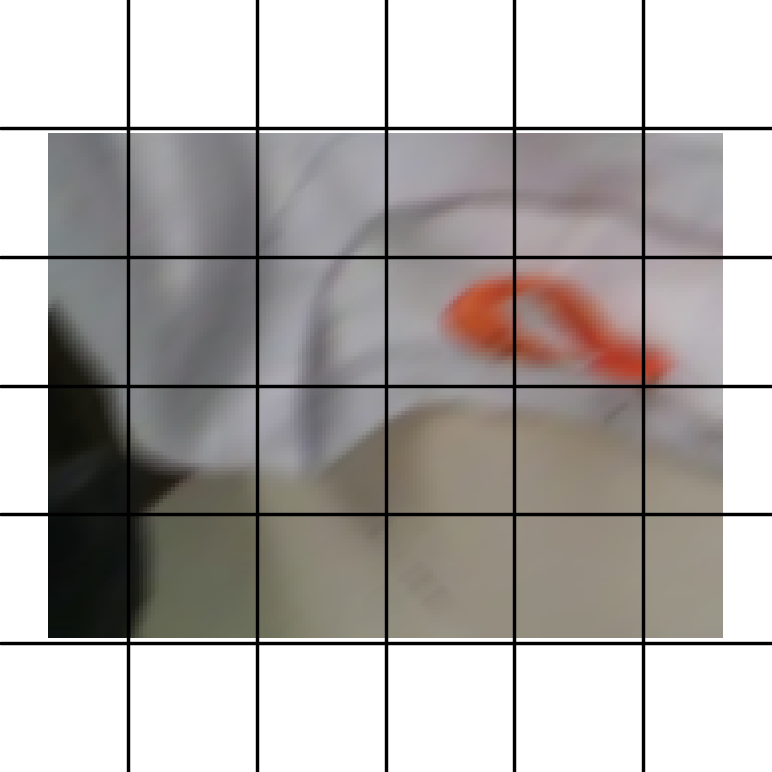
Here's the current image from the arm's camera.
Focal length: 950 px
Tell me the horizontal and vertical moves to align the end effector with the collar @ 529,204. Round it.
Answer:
right by 0cm and up by 1cm
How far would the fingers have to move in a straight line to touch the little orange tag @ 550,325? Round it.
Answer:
9cm
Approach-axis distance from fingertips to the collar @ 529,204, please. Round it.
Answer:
9cm
